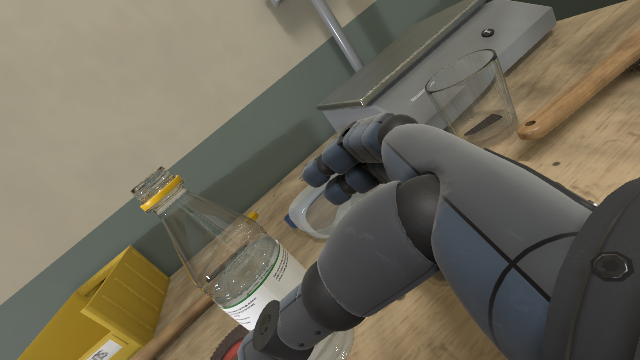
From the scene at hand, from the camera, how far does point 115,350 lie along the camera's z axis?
0.462 meters

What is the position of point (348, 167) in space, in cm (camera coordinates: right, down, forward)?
(1.6, -0.7, 16.2)

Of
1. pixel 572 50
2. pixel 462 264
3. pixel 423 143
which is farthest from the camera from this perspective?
pixel 572 50

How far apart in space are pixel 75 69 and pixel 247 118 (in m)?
0.349

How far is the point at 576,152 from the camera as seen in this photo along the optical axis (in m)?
0.260

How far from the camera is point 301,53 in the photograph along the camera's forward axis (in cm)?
71.8

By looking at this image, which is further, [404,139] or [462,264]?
[404,139]

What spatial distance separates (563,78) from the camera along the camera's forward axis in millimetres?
353

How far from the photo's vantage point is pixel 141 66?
614 millimetres

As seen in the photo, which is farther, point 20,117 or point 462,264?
point 20,117

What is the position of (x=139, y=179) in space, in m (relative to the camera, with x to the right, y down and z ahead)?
(-0.415, -0.001, 0.655)

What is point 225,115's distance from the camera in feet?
2.257

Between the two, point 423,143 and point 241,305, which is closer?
point 423,143

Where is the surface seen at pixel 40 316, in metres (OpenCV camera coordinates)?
(-0.632, 0.309, 0.643)

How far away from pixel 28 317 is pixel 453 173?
0.941m

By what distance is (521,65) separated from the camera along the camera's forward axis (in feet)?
1.447

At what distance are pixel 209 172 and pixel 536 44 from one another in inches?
27.48

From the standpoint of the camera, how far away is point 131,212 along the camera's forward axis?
663mm

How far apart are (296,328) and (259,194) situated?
679mm

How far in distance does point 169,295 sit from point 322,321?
660 millimetres

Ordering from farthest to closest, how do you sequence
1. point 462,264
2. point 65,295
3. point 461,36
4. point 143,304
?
point 65,295 > point 143,304 > point 461,36 > point 462,264

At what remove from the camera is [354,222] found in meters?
0.078

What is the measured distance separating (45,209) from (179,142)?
30.4 cm
